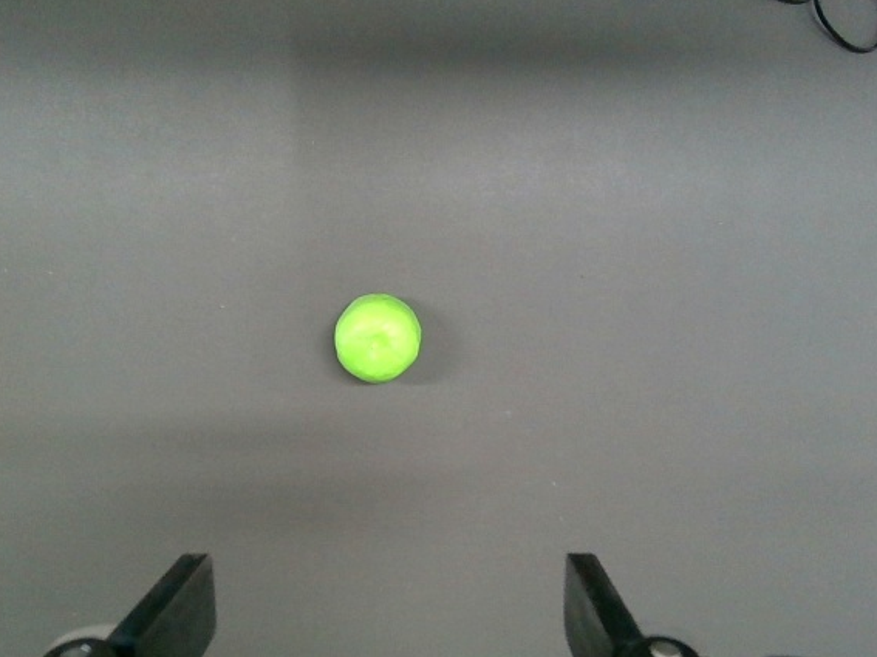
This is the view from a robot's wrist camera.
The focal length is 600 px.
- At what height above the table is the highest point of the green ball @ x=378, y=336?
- About 7.3 centimeters.
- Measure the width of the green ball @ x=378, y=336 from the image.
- About 7.4 centimeters.
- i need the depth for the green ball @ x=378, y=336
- About 50.1 centimeters.
